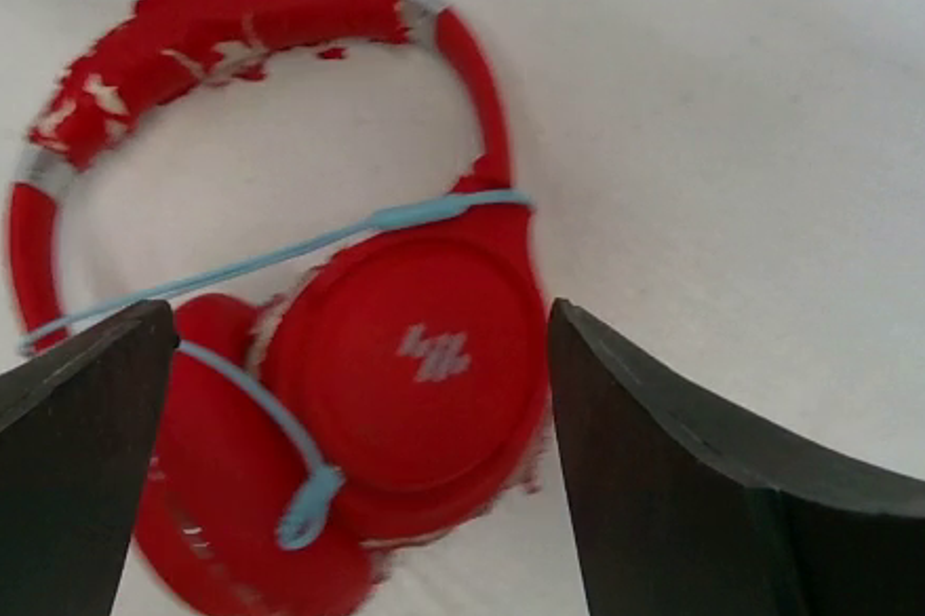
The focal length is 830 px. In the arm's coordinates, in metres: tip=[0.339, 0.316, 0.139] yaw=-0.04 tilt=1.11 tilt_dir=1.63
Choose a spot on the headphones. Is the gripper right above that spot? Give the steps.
Headphones: pixel (357, 412)
Where the gripper would land: (414, 350)
Gap right in the image ≈ -0.013 m
Gap up in the image ≈ -0.016 m
Image right, in the arm's axes = (cos(yaw), sin(yaw)) = (cos(-0.04), sin(-0.04)) = (0.999, -0.040)
Image up, in the arm's axes = (-sin(yaw), cos(yaw)) = (0.040, 0.999)
Move = gap right × image right + gap up × image up = -0.013 × (0.999, -0.040) + (-0.016) × (0.040, 0.999) = (-0.014, -0.015) m
Goal = tip + move = (0.339, 0.316) + (-0.014, -0.015) = (0.325, 0.301) m
Distance to move = √((-0.014)² + (-0.015)²) = 0.021 m
Lined up (within 0.02 m)? 0.021 ≥ 0.02, so no
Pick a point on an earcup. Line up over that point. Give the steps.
Earcup: pixel (226, 473)
Where the gripper would land: (414, 350)
Gap right in the image ≈ -0.043 m
Gap up in the image ≈ -0.030 m
Image right, in the arm's axes = (cos(yaw), sin(yaw)) = (cos(-0.04), sin(-0.04)) = (0.999, -0.040)
Image up, in the arm's axes = (-sin(yaw), cos(yaw)) = (0.040, 0.999)
Move = gap right × image right + gap up × image up = -0.043 × (0.999, -0.040) + (-0.030) × (0.040, 0.999) = (-0.044, -0.028) m
Goal = tip + move = (0.339, 0.316) + (-0.044, -0.028) = (0.295, 0.288) m
Distance to move = √((-0.044)² + (-0.028)²) = 0.052 m
Lined up before moving (within 0.02 m)? 0.052 ≥ 0.02, so no
